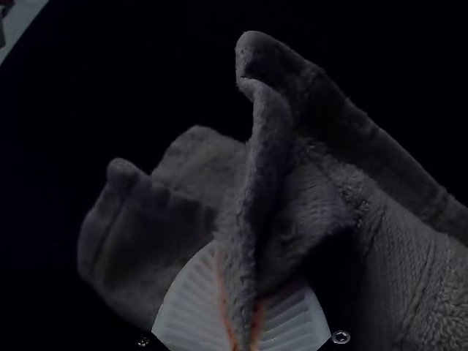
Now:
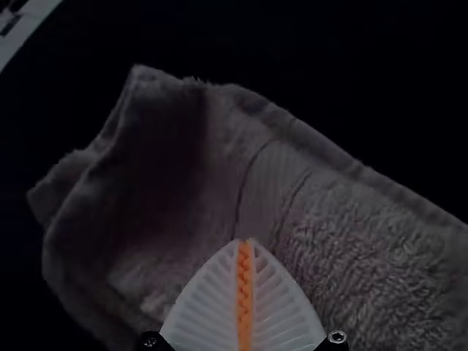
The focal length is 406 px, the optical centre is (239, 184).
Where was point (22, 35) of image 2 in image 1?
[21, 23]
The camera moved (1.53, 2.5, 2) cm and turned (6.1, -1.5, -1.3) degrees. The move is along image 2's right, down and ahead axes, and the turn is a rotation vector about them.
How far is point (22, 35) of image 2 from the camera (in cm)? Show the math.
Same point in image 1: (21, 23)
Lens distortion: too large to triangulate
Depth ≈ 43.1 cm
